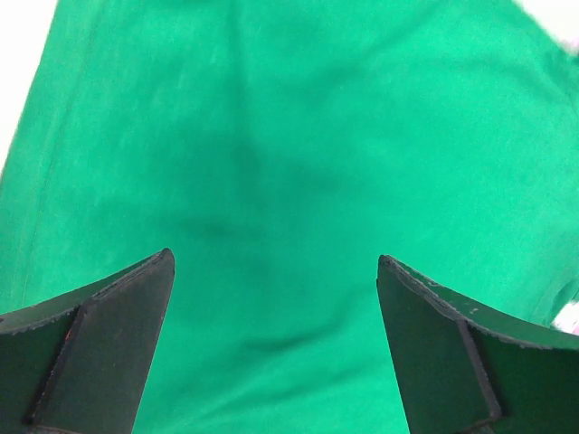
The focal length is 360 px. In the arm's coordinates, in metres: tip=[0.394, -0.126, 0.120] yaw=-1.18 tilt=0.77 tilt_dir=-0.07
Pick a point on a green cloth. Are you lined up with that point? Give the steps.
Green cloth: pixel (282, 142)
Spot straight below the gripper: (221, 216)
Offset right in the image ≈ 0.042 m
Offset up in the image ≈ 0.050 m
Image right, in the arm's axes = (cos(yaw), sin(yaw)) = (cos(-1.18), sin(-1.18)) = (0.381, -0.925)
Image up, in the arm's axes = (-sin(yaw), cos(yaw)) = (0.925, 0.381)
Move = offset right × image right + offset up × image up = 0.042 × (0.381, -0.925) + 0.050 × (0.925, 0.381) = (0.062, -0.020) m
New position = tip + move = (0.394, -0.126) + (0.062, -0.020) = (0.456, -0.146) m
Length of the move = √(0.062² + (-0.020)²) = 0.065 m
Lined up (within 0.02 m)? 0.065 ≥ 0.02, so no
